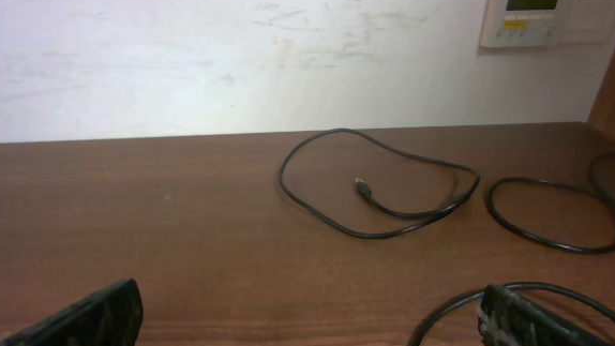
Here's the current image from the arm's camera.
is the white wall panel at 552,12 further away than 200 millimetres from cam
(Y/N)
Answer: Y.
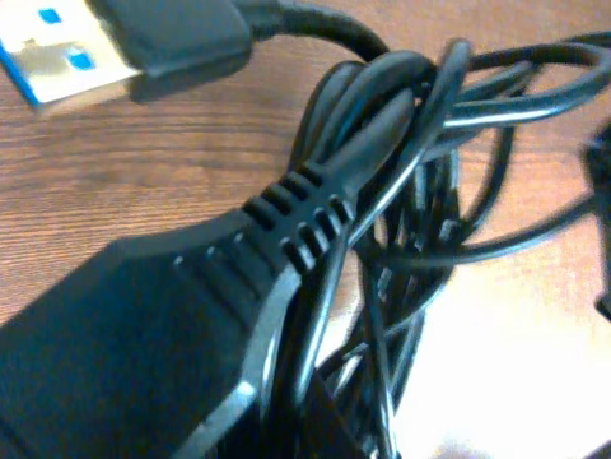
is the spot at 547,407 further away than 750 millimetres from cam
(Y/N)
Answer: N.
